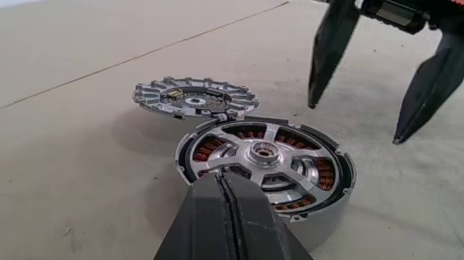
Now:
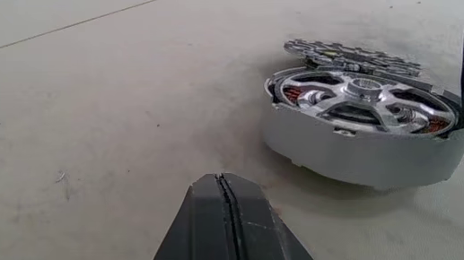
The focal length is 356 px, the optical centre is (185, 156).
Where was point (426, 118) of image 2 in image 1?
moved
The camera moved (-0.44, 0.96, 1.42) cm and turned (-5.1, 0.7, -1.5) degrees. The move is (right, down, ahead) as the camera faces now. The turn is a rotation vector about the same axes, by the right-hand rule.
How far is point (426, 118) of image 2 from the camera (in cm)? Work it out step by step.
Match in image 1: it moved, so can't triangulate
Depth by eye ≈ 14.5 cm
